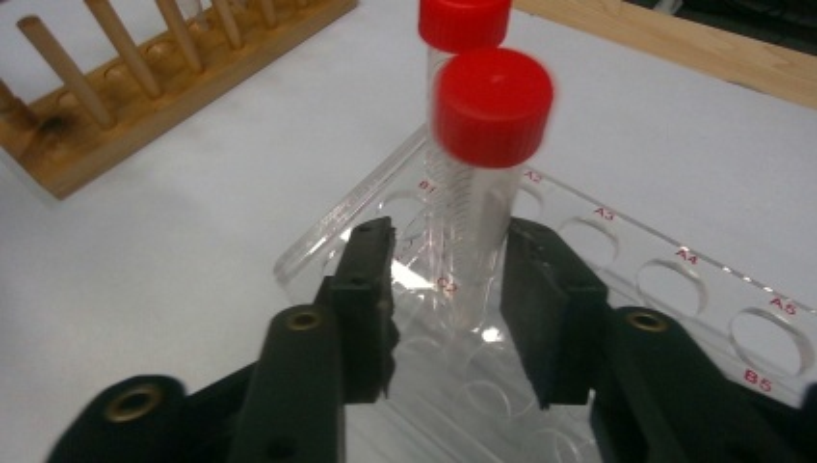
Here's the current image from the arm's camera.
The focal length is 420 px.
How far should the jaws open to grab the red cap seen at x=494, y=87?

20 mm.

